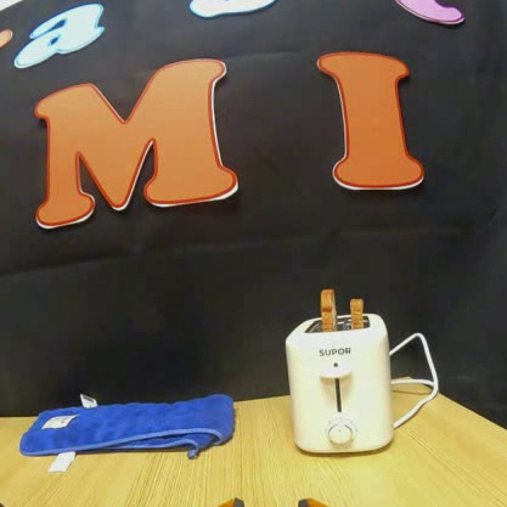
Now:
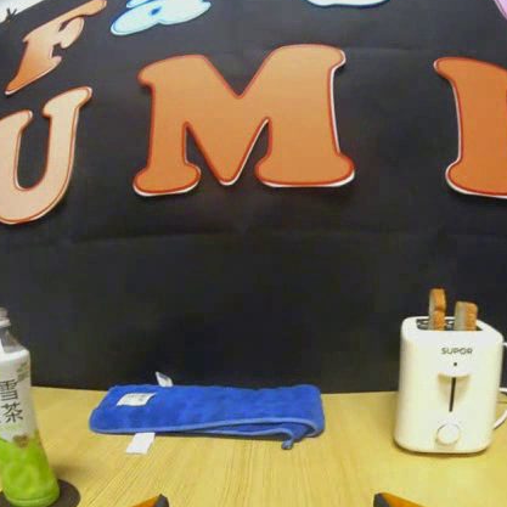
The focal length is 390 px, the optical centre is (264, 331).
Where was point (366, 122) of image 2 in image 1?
[248, 130]
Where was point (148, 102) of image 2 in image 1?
[44, 136]
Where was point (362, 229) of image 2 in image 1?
[252, 237]
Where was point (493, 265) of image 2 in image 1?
[395, 258]
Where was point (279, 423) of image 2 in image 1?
[184, 434]
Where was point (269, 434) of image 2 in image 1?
[175, 446]
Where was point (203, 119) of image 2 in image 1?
[93, 148]
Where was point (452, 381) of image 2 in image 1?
[336, 381]
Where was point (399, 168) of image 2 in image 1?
[284, 173]
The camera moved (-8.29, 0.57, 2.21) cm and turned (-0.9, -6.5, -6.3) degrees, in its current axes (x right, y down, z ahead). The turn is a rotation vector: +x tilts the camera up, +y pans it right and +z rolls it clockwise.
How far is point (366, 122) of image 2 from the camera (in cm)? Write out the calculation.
Same point in image 1: (248, 130)
Lens distortion: too large to triangulate
Depth by eye ≈ 52.2 cm
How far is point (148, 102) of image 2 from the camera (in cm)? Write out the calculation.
Same point in image 1: (44, 136)
Lens distortion: too large to triangulate
Depth by eye ≈ 55.6 cm
